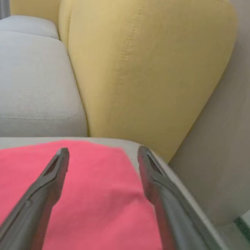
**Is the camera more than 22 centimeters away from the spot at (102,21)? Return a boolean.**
True

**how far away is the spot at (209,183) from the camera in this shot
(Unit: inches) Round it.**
21

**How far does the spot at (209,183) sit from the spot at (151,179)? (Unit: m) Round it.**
0.52

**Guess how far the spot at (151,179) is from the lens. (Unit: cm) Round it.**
8

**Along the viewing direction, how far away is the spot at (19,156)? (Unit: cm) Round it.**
19

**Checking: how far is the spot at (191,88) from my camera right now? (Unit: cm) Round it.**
45

